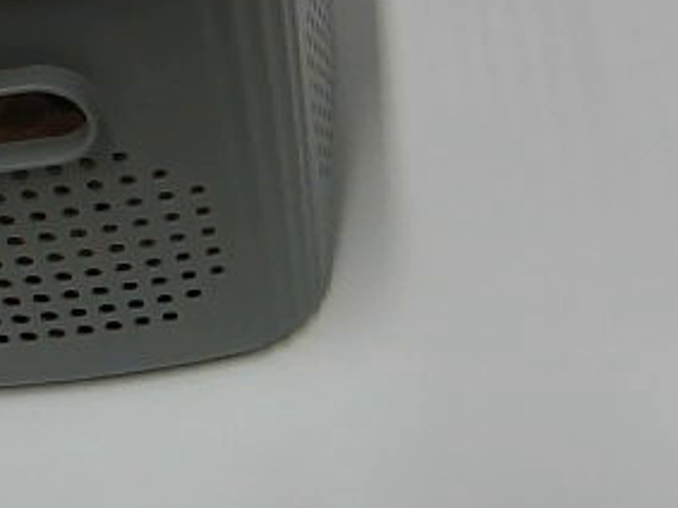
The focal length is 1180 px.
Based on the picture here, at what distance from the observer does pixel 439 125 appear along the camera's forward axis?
53.3 cm

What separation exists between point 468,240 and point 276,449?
0.403 ft

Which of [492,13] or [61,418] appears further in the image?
[492,13]

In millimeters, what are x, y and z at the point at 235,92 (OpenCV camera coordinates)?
(-30, -48, 351)

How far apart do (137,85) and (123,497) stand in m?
0.156

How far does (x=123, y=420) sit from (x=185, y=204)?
102 millimetres

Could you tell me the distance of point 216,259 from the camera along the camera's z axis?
15.92 inches

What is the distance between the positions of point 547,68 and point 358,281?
153mm

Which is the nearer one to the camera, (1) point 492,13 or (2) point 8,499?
(2) point 8,499

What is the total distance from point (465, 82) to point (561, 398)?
181 millimetres

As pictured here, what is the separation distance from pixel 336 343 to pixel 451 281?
0.177ft

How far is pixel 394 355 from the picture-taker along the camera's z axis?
0.449 m

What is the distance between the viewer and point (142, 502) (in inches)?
16.31

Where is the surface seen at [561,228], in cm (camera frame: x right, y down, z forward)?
(9.1, -1.0, 48.5)

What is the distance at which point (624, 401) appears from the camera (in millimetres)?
426

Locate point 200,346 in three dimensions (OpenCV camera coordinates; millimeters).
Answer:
(-52, 35, 440)

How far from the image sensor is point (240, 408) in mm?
438

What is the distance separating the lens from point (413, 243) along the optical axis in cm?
48.6

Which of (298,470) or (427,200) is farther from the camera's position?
(427,200)

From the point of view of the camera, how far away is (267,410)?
0.437m

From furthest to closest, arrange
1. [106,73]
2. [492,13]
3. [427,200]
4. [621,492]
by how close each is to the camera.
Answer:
[492,13], [427,200], [621,492], [106,73]

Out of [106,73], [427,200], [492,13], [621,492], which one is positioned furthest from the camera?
[492,13]

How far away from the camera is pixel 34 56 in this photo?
1.063ft
